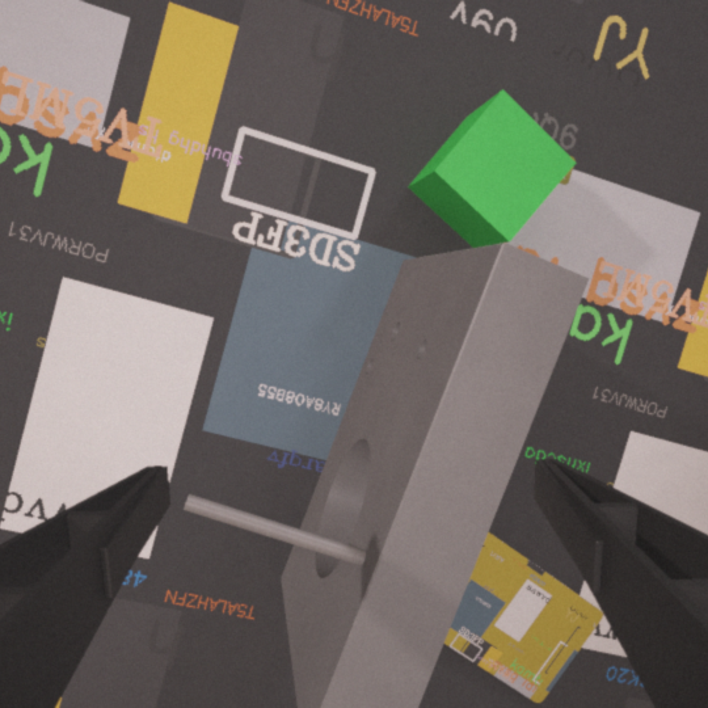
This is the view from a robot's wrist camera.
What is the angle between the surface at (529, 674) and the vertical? About 90 deg.
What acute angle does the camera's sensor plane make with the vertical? About 79 deg.
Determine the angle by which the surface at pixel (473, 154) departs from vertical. About 90 deg.
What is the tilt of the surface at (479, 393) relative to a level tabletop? About 0 deg.
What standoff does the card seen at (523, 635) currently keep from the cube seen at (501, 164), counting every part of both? About 12.4 centimetres.
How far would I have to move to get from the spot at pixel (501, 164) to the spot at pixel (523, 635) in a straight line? About 21.5 centimetres.
